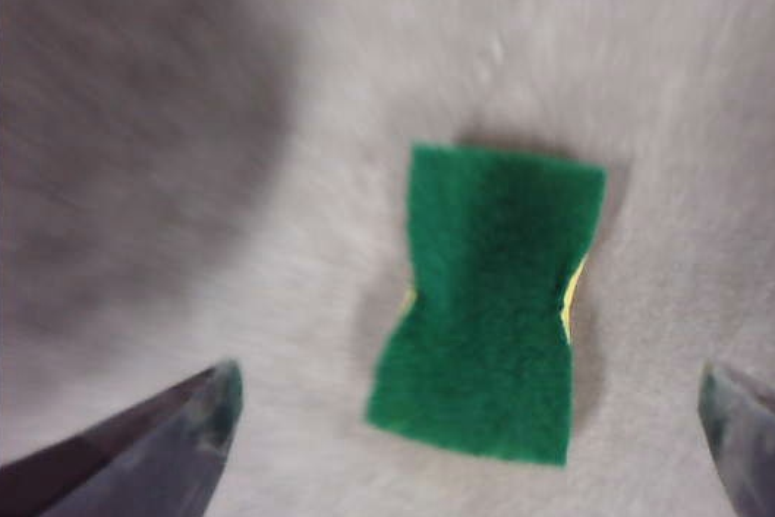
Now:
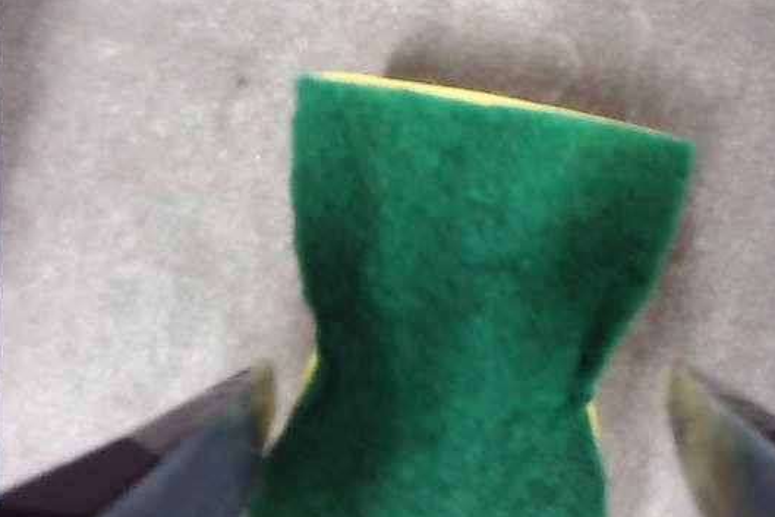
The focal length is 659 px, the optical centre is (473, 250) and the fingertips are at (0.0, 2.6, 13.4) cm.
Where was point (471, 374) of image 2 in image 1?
[497, 283]
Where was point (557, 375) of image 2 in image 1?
[543, 292]
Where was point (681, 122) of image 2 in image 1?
[612, 171]
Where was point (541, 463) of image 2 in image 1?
[535, 337]
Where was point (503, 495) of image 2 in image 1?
[513, 350]
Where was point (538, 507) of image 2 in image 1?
[533, 360]
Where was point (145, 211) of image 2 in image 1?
[313, 229]
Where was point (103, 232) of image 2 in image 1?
[289, 242]
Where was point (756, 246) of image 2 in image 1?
[659, 238]
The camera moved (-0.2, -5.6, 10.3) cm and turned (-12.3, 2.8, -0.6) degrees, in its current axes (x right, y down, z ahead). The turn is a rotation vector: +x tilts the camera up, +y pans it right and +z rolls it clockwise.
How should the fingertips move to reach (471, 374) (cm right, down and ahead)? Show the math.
Match in image 1: (497, 283)
Lens distortion: small
With the camera's turn undone = (497, 283) rotated by (12.3, -2.8, 0.6) degrees = (465, 141)
Parallax in y = 141 − 374 = -233 px
Pixels from centre = 141 − 250 = -109 px
Depth = (focal length × move down − pixels from centre × move ahead) / parallax = (659 × (-5.6) − (-109) × 10.3) / (-233) = (-3690.4 − (-1122.7)) / (-233) = -2567.7 / (-233) = 11.0 cm
Right of the camera = (x − centre x) × depth / focal length = (471 − 473) × 11.0 / 659 = 0.0 cm
Down from the camera = (y − centre y) × depth / focal length = (374 − 250) × 11.0 / 659 = 2.1 cm
From the fingertips = (right, down, depth) − fingertips = (0.0, 2.1, 11.0) − (0.0, 2.6, 13.4) = (0.0, -0.5, -2.4) cm
If I closed now, would that point be between the fingertips? maybe
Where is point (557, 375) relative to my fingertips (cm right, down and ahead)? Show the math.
Match in image 1: (543, 292)
Lens distortion: small
With the camera's turn undone = (543, 292) rotated by (12.3, -2.8, 0.6) degrees = (511, 150)
Parallax in y = 150 − 375 = -225 px
Pixels from centre = 150 − 250 = -100 px
Depth = (focal length × move down − pixels from centre × move ahead) / parallax = (659 × (-5.6) − (-100) × 10.3) / (-225) = (-3690.4 − (-1030)) / (-225) = -2660.4 / (-225) = 11.8 cm
Right of the camera = (x − centre x) × depth / focal length = (557 − 473) × 11.8 / 659 = 1.5 cm
Down from the camera = (y − centre y) × depth / focal length = (375 − 250) × 11.8 / 659 = 2.2 cm
From the fingertips = (right, down, depth) − fingertips = (1.5, 2.2, 11.8) − (0.0, 2.6, 13.4) = (1.5, -0.4, -1.6) cm
If I closed now, would that point be between the fingertips? yes
